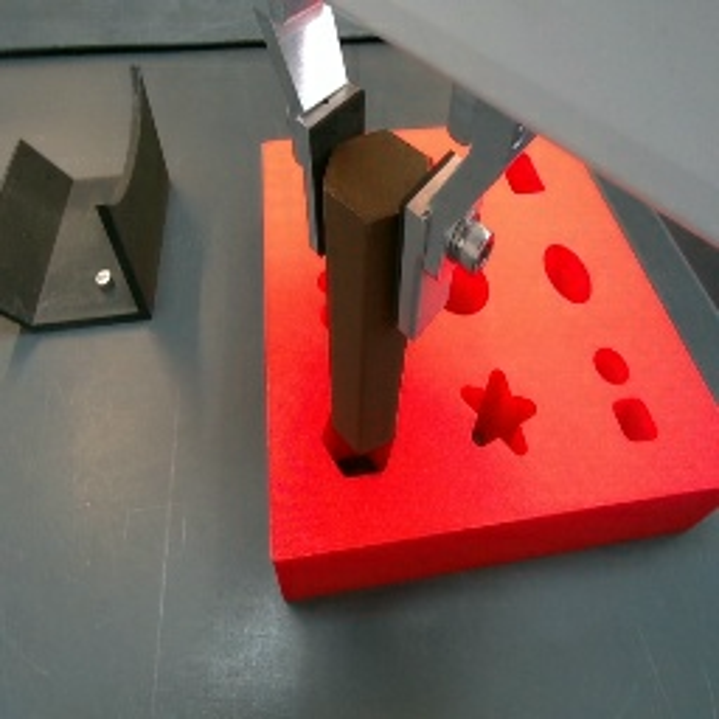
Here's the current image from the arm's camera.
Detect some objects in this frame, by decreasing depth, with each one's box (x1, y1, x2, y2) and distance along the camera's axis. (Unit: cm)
- black plastic holder: [0, 67, 169, 329]; 32.1 cm
- red shape sorter block: [264, 138, 719, 601]; 22.2 cm

